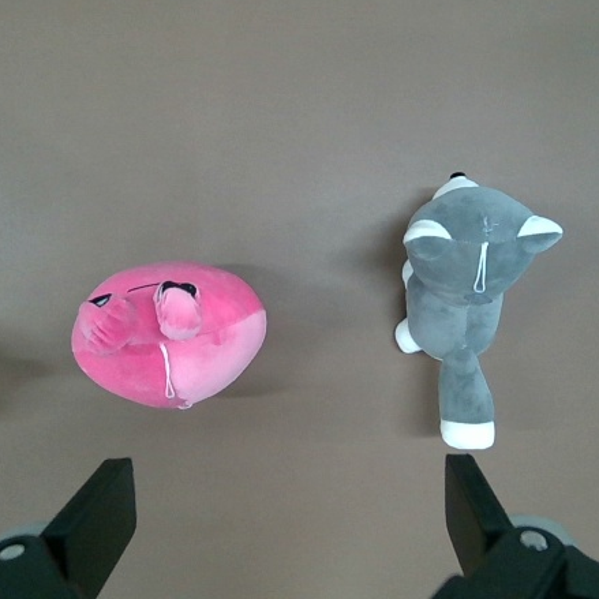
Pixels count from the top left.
In camera coordinates, the pink toy near (165,332) has a depth of 0.44 m.
The sideways correction needed to align the end effector with the pink toy near (165,332) is 0.12 m left.
